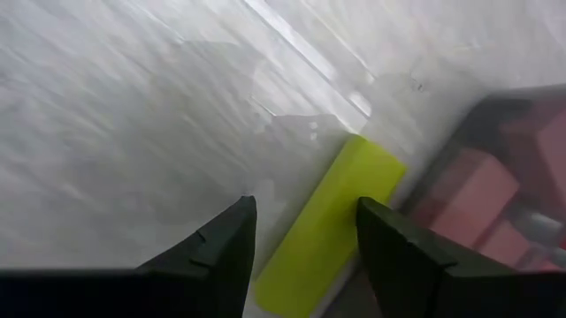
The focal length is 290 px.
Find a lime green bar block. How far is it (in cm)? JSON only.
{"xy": [317, 247], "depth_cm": 11.0}
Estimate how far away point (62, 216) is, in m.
0.101
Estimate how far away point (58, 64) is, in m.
0.090
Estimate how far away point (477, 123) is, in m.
0.124
